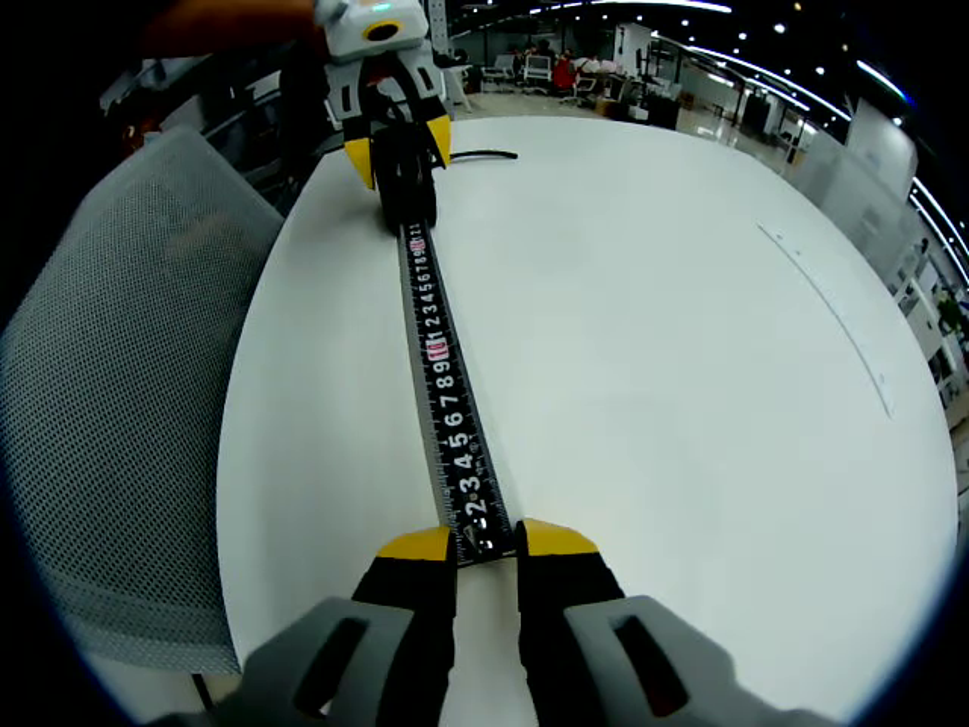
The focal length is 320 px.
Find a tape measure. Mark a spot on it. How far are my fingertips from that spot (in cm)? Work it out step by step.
Where the fingertips would meet: at (499, 520), depth: about 12.5 cm
Tape measure: at (459, 461), depth: about 13.2 cm
Ahead = object depth - fingertip depth = 13.2 - 12.5 = 0.7 cm
Right of the fingertips: about -1.7 cm
Down from the fingertips: about -2.5 cm
Distance = sqrt(ahead^2 + right^2 + down^2) = sqrt(0.7^2 + (-1.7)^2 + (-2.5)^2) = 3.1 cm
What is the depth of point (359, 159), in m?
0.203
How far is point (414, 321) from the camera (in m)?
0.183
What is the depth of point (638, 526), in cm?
12.5
